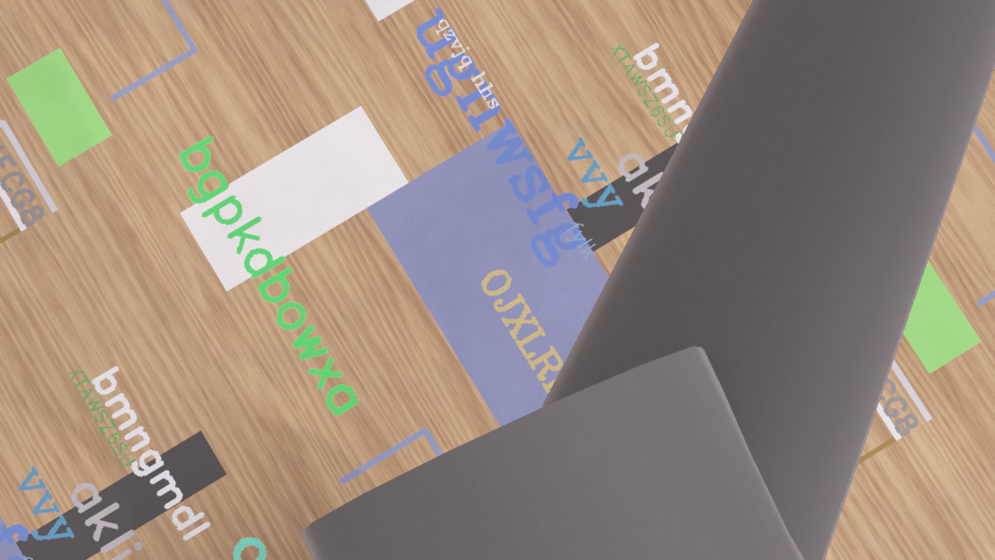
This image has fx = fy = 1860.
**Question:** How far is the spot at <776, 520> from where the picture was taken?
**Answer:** 0.236 m

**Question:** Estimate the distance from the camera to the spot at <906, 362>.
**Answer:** 0.597 m

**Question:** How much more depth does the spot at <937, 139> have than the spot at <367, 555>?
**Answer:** 0.074 m

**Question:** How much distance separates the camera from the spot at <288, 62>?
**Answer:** 0.610 m

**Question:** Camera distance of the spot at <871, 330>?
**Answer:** 0.273 m

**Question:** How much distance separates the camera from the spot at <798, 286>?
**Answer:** 0.267 m

